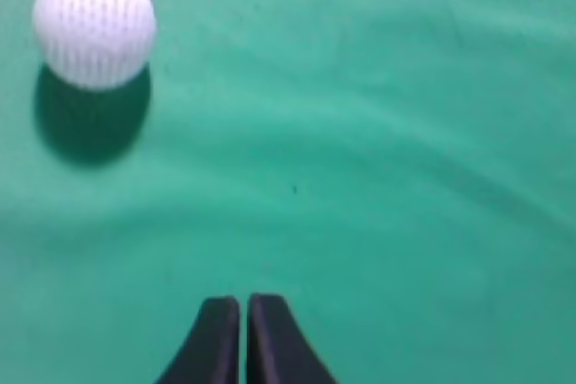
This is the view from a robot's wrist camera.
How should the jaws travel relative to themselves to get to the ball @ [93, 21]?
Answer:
left: 4.7 cm, then up: 4.1 cm, then forward: 10.9 cm
